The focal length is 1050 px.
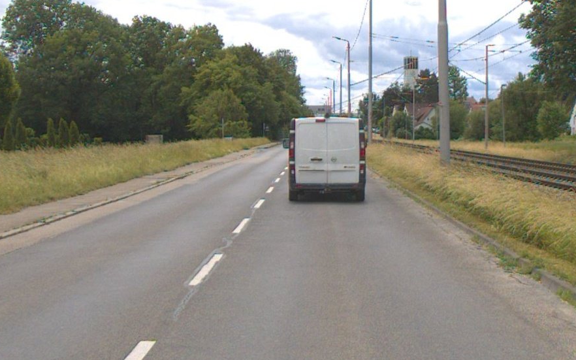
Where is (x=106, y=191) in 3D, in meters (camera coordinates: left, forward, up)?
(5.06, 29.79, -0.31)

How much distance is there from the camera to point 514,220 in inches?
616

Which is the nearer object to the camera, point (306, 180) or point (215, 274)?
point (215, 274)

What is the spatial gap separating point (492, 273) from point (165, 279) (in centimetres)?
364

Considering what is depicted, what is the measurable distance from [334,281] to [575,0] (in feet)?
176

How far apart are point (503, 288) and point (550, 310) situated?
4.20ft

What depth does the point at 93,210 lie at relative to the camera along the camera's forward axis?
75.7ft

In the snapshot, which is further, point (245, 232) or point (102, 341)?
point (245, 232)

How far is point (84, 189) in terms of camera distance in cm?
2904

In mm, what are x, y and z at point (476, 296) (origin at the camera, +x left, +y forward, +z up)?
(-1837, 10249, -1077)

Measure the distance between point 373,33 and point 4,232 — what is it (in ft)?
133

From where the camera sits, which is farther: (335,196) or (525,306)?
(335,196)

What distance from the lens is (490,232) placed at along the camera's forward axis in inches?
621

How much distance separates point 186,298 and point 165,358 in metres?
2.65

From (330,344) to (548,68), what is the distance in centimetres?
5905

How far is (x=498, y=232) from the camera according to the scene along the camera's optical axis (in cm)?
1528

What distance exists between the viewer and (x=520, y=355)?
7.53 m

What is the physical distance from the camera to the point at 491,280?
11309mm

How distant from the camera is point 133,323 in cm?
876

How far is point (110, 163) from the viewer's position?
36.9 meters

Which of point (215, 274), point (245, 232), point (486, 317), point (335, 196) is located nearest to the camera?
point (486, 317)

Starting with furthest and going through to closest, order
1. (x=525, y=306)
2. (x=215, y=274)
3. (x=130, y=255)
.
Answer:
(x=130, y=255), (x=215, y=274), (x=525, y=306)

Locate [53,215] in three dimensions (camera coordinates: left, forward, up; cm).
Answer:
(456, 2085, -66)
